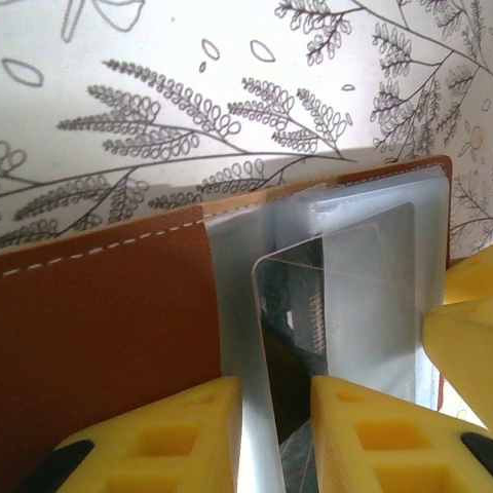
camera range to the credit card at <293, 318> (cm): 9
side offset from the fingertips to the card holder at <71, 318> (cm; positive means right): -3
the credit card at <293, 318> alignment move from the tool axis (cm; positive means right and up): (+0, +2)
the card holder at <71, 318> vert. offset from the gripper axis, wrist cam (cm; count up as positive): +3
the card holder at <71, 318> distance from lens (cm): 6
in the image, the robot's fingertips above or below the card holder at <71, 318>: below
